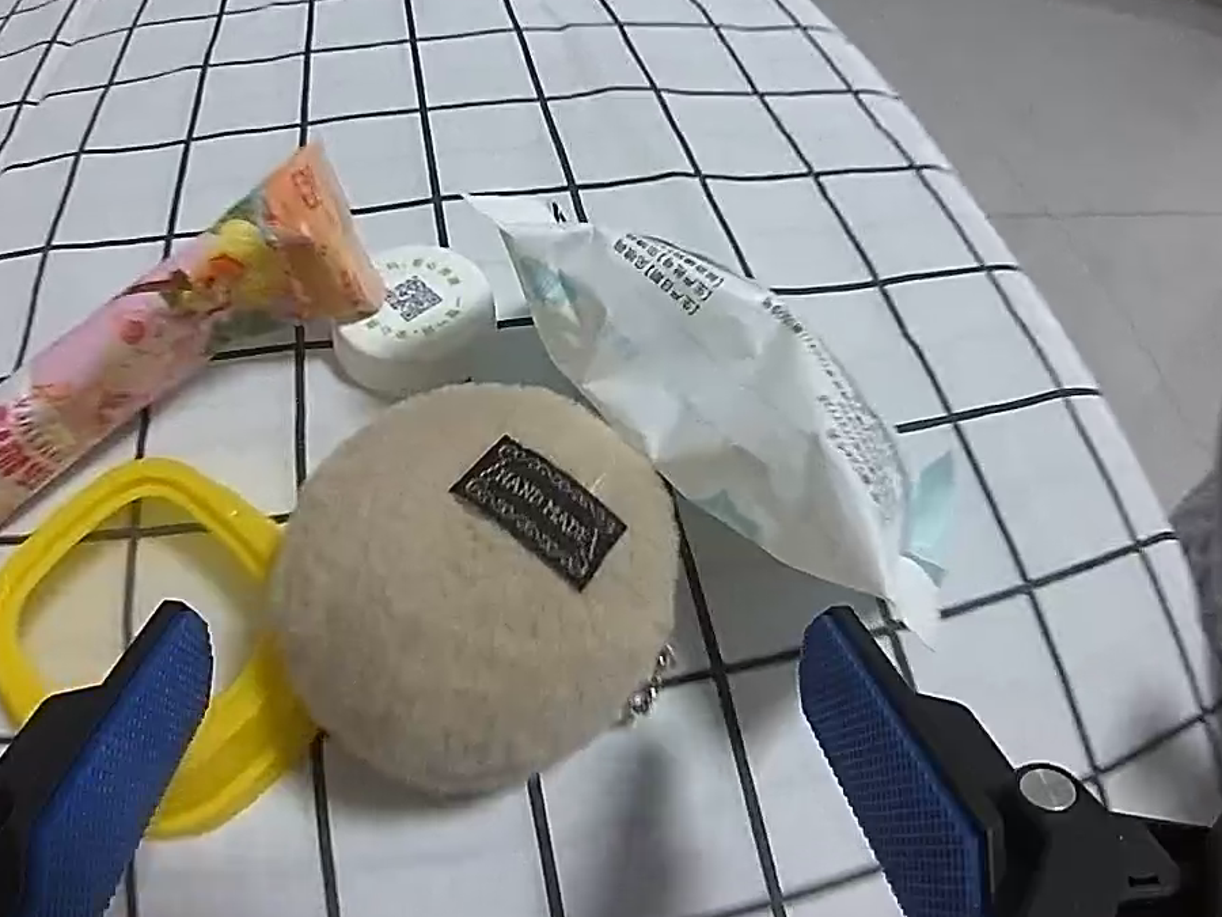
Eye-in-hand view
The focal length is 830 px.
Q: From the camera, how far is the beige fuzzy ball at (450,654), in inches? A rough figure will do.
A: Approx. 4 in
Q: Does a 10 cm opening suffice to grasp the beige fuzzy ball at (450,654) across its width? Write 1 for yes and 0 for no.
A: 1
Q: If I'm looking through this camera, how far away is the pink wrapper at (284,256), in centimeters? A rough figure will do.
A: Approx. 17 cm
